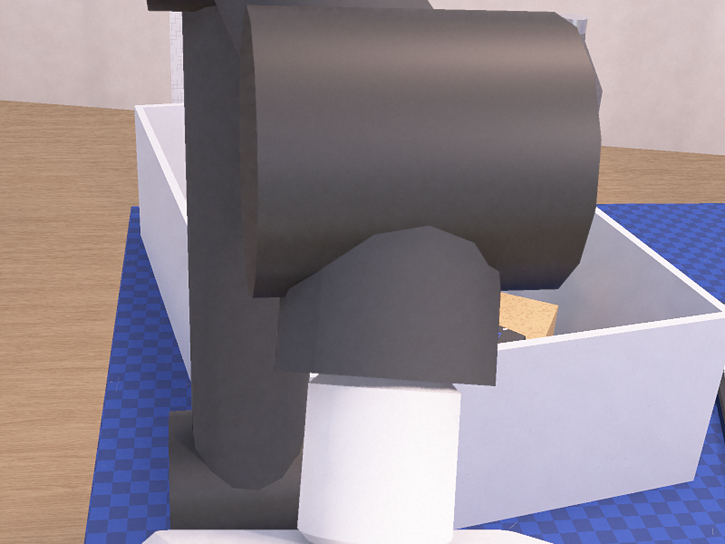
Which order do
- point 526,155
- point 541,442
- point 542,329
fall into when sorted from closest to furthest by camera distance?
point 526,155 < point 541,442 < point 542,329

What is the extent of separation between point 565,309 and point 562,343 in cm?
30.0

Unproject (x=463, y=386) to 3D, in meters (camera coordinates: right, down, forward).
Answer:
(0.075, 0.086, 0.743)

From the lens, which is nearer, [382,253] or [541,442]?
[382,253]

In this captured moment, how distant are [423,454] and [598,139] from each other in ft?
0.332

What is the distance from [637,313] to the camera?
92.5cm

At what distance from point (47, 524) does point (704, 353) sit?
1.556 m

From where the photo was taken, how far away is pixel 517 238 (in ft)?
0.931

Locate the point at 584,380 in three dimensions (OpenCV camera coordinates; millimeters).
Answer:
(174, 85, 782)

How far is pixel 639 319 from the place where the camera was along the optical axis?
3.030 feet

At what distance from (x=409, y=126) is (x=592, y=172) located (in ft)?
0.177

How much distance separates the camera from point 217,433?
0.559 meters

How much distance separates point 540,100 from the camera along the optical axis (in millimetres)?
276

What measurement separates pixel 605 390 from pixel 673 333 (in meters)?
0.070

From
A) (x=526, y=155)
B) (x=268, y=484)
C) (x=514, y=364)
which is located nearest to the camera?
(x=526, y=155)

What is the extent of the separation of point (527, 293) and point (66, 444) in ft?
4.702

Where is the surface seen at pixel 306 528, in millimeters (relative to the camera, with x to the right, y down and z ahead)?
(-16, 74, 288)

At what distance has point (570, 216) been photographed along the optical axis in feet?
0.924

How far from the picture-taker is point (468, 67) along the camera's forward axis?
275 millimetres

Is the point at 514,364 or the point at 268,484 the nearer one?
the point at 268,484

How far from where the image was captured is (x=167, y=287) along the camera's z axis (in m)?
1.067

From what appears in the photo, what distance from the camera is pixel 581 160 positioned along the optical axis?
0.909ft
